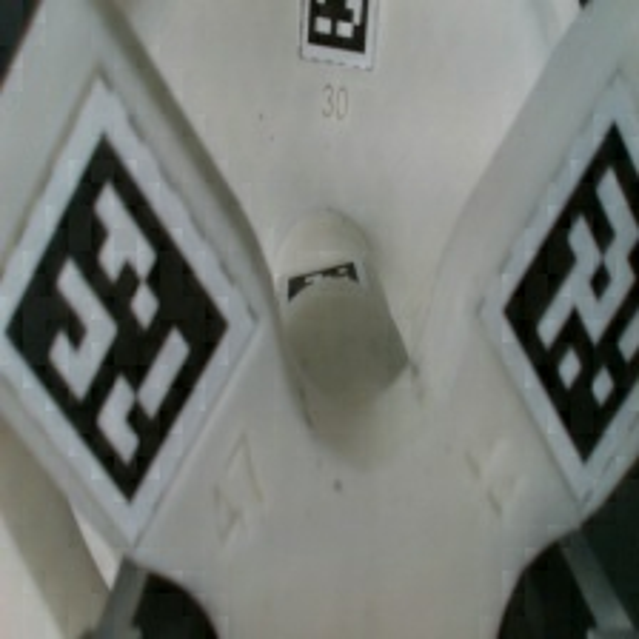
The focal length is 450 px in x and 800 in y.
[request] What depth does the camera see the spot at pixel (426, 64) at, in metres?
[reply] 0.158 metres from the camera.
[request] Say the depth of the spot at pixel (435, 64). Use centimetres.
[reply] 15.6 centimetres or so.
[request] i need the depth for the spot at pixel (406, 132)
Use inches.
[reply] I'd say 6.2 inches.
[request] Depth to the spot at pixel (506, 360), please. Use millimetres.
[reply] I'd estimate 54 millimetres.
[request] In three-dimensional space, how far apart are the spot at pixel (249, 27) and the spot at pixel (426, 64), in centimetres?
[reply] About 6.1 centimetres apart.
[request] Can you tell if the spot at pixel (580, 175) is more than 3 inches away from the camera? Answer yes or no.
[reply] no
